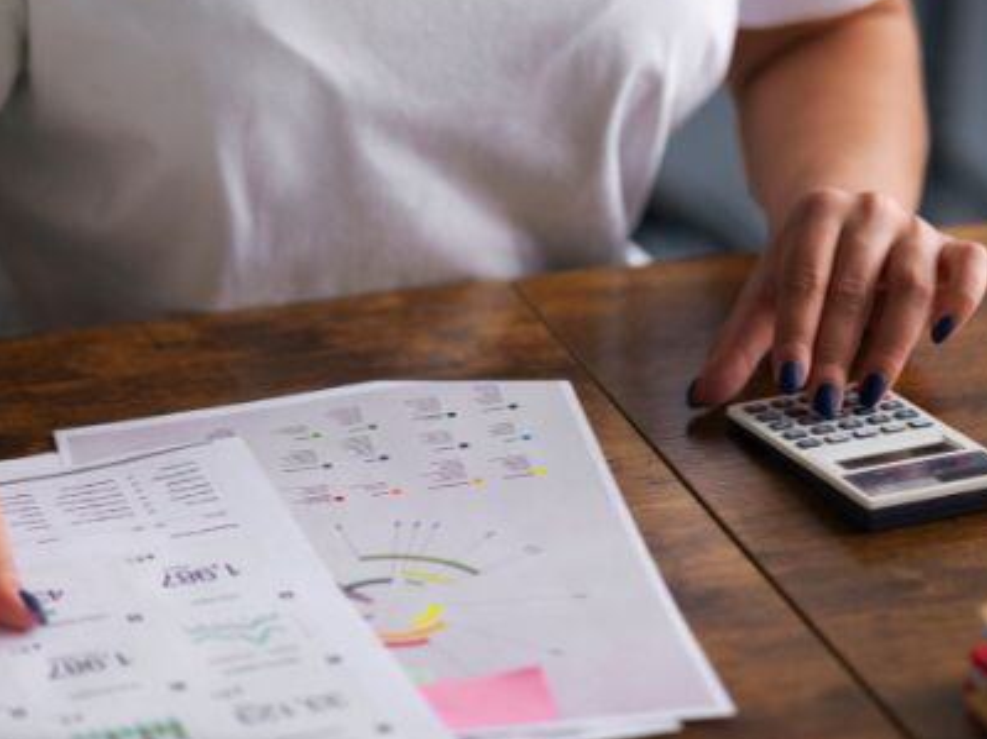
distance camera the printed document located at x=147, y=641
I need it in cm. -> 117.5
